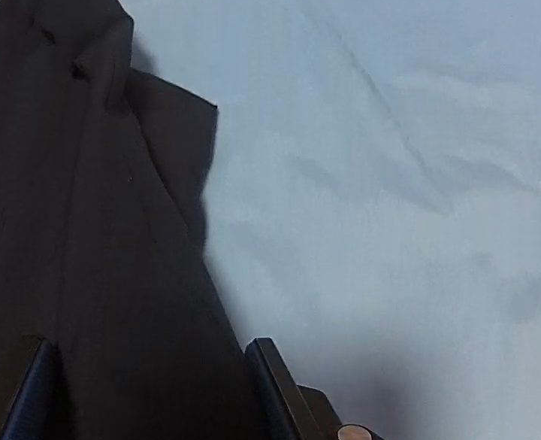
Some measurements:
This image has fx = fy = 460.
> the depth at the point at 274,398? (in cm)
Approx. 9.4 centimetres
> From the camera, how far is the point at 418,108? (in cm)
Approx. 23.6 centimetres
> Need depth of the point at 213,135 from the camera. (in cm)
Approx. 22.4 centimetres
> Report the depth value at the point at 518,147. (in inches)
Approx. 8.8 inches
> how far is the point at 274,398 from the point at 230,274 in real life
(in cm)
Approx. 9.3 centimetres
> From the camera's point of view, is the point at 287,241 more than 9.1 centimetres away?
Yes
